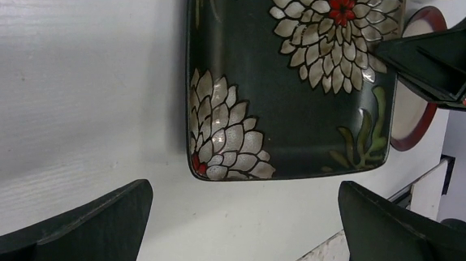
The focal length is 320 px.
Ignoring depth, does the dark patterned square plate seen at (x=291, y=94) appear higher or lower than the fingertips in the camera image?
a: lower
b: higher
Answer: b
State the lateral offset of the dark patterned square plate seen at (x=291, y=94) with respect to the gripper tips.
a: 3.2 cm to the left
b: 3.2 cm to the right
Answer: b
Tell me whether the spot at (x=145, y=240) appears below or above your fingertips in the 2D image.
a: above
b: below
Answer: b
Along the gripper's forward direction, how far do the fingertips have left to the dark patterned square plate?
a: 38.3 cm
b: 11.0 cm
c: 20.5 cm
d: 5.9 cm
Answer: b
